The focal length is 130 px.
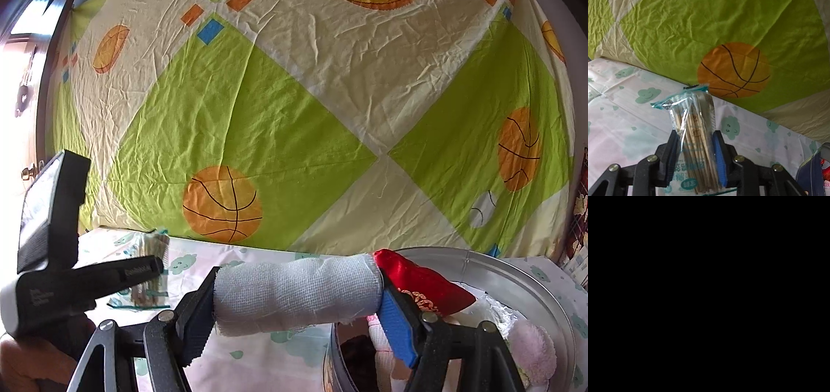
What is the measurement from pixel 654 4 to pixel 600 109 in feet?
0.772

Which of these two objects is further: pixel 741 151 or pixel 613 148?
pixel 741 151

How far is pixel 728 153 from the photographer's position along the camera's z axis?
88 millimetres

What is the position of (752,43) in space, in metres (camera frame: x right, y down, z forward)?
(0.080, -0.097, 0.213)

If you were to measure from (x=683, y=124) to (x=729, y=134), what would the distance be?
153mm

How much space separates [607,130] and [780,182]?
0.227 meters

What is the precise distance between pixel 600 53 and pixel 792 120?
24.83 inches

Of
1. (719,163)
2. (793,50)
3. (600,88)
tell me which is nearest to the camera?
(719,163)

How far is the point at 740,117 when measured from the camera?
0.294 metres

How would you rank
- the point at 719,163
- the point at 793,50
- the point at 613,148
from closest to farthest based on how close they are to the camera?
the point at 719,163 → the point at 613,148 → the point at 793,50

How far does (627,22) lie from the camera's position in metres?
0.230

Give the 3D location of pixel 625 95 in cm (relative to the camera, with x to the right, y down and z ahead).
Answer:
(-17.7, -0.8, 23.5)

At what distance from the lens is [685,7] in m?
0.199

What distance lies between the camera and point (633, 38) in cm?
25.3

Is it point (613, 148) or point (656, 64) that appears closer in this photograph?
point (613, 148)

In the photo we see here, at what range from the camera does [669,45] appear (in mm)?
249

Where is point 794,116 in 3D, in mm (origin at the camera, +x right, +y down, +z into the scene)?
(235, 47, 301)

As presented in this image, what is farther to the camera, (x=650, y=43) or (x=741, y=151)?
(x=650, y=43)

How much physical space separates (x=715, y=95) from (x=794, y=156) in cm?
24.7

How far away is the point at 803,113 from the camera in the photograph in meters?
0.288

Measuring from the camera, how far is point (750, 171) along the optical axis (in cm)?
6.7

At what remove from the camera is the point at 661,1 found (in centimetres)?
19.6

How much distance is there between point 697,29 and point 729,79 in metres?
0.119
